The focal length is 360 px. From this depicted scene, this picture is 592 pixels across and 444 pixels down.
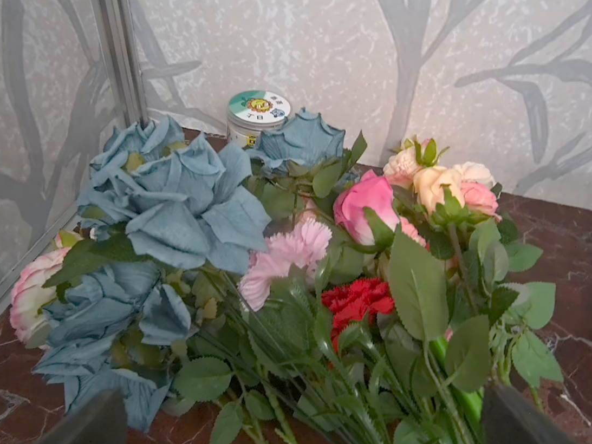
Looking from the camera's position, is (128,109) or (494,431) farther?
(128,109)

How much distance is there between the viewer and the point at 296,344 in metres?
0.251

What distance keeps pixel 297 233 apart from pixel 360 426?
0.368ft

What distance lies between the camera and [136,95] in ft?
1.746

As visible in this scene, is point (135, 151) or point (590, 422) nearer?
point (135, 151)

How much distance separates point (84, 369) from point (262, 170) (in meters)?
0.169

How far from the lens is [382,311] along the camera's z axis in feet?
0.920

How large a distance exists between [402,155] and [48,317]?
396 millimetres

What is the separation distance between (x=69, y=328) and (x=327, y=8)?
40.8 cm

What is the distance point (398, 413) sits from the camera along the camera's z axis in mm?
256

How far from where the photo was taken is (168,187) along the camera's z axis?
18.2cm

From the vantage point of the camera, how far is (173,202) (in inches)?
7.13

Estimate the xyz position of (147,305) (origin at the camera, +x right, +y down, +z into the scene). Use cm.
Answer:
(-8.9, 4.6, 22.3)

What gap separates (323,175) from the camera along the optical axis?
0.981 feet

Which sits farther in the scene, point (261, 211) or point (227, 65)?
point (227, 65)

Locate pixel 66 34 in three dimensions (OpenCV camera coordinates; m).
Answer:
(-0.266, -0.204, 0.417)

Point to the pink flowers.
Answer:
(438, 182)

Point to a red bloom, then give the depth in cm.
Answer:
(357, 299), 25.5 cm

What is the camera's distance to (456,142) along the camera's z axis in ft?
1.694
